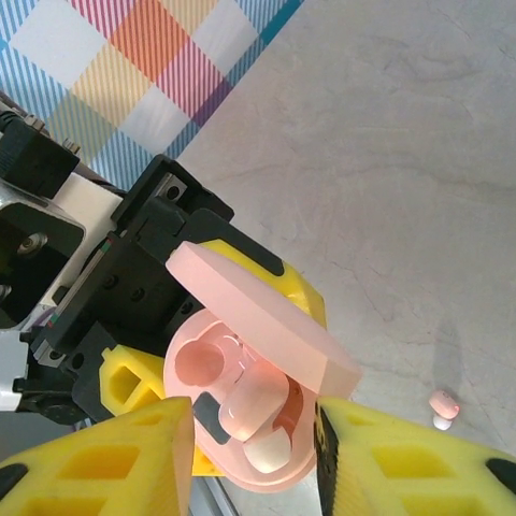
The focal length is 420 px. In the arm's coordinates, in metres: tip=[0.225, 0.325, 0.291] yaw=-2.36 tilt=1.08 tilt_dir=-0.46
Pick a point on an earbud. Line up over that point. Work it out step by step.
Earbud: pixel (257, 403)
Spot straight below the gripper: (305, 432)
Error right in the picture: about -0.009 m
Error up in the picture: about 0.006 m
Picture right, in the arm's axes = (cos(yaw), sin(yaw)) = (cos(-2.36), sin(-2.36)) = (-0.710, -0.704)
Picture up, in the arm's axes = (-sin(yaw), cos(yaw)) = (0.704, -0.710)
Move = error right * picture right + error up * picture up = -0.009 * (-0.710, -0.704) + 0.006 * (0.704, -0.710) = (0.011, 0.002) m
New position = tip + move = (0.225, 0.325) + (0.011, 0.002) = (0.236, 0.327) m
Length of the move = sqrt(0.011^2 + 0.002^2) = 0.011 m
Lined up to begin with (within 0.02 m)? 0.011 < 0.02, so yes
